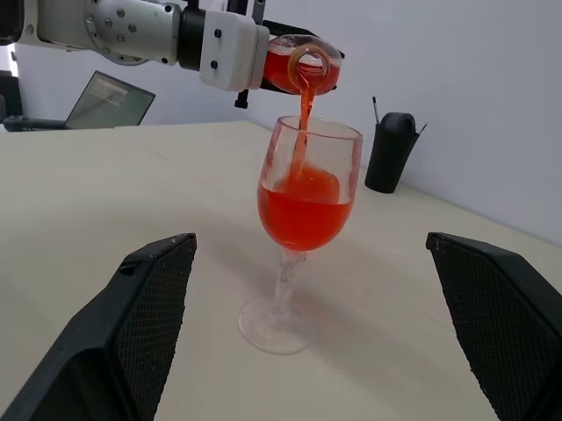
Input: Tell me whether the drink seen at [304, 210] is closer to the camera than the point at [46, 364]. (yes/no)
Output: no
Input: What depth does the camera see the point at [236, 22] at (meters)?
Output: about 0.220 meters
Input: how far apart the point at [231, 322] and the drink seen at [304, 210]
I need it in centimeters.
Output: about 12.5 centimeters
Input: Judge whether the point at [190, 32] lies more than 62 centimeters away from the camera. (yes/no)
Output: no
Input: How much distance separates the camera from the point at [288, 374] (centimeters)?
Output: about 25.7 centimeters
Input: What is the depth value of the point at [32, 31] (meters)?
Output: about 0.264 meters
